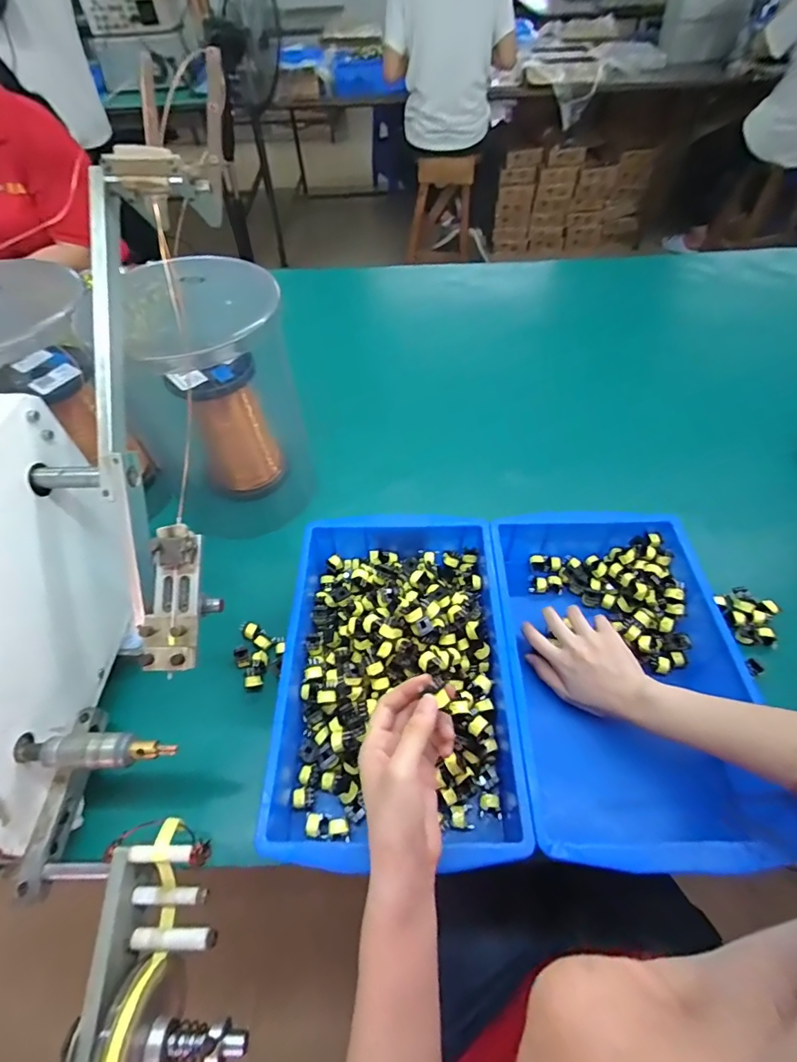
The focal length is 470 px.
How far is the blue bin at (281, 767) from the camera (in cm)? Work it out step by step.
Edges: (363, 516), (363, 873)
True span ≈ 39.3 cm
Apparent span = 873 - 516 = 357 px
Distance from the camera = focal length · true span / apparent span = 470 · 39.3 / 357 = 51.7 cm
